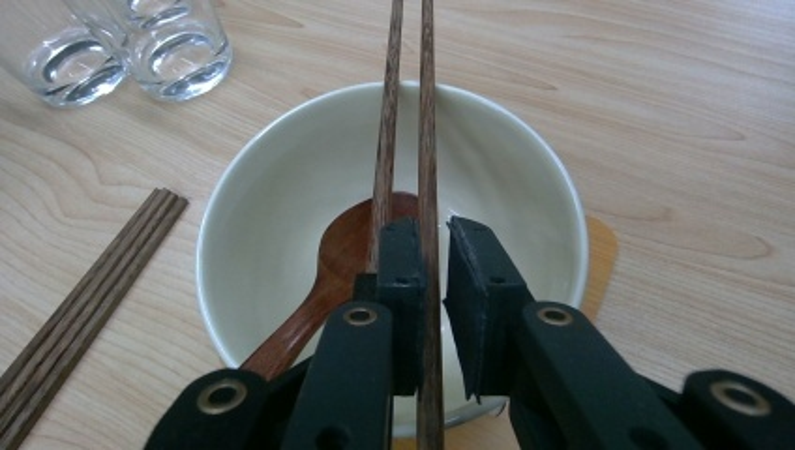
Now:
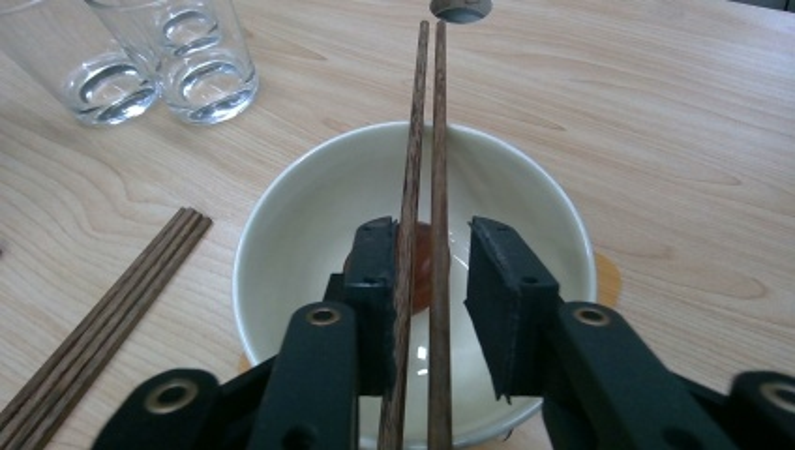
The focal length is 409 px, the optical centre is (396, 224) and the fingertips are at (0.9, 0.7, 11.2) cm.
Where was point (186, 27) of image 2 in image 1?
out of view
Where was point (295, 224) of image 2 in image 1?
[266, 199]
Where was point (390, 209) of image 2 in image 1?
[370, 179]
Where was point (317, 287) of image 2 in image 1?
[294, 266]
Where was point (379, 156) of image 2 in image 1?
[353, 122]
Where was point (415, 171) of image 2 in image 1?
[389, 134]
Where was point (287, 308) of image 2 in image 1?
[266, 293]
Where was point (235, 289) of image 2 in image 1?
[199, 272]
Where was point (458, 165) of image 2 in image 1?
[443, 129]
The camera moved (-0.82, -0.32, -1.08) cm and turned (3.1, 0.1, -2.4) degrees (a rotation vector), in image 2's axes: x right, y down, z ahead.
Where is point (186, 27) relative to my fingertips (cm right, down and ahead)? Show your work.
Match in image 1: out of view, so can't triangulate
Depth by eye ≈ 22.0 cm
Right of the camera ≈ -11.4 cm
Down from the camera ≈ -10.8 cm
From the fingertips = (right, down, depth) - fingertips = (-11.4, -10.8, 22.0) - (0.9, 0.7, 11.2) = (-12.3, -11.5, 10.8) cm
Between the fingers? no
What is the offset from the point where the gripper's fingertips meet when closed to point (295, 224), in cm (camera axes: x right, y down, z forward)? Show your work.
Match in image 1: (266, 199)
Lens distortion: small
Without the rotation = (266, 199) rotated by (-3.1, -0.1, 2.4) degrees = (266, 216)
Shift in x = 266 - 295 = -29 px
Pixels from centre = 266 - 396 = -130 px
Depth = (focal length * move right - pixels from centre * move ahead) / shift = (409 * (-0.82) - (-130) * (-1.08)) / (-29) = (-335.38 - 140.4) / (-29) = -475.78 / (-29) = 16.4 cm
Right of the camera = (x - centre x) * depth / focal length = (295 - 396) * 16.4 / 409 = -4.0 cm
Down from the camera = (y - centre y) * depth / focal length = (224 - 224) * 16.4 / 409 = 0.0 cm
From the fingertips = (right, down, depth) - fingertips = (-4.0, 0.0, 16.4) - (0.9, 0.7, 11.2) = (-4.9, -0.7, 5.2) cm
Between the fingers? no
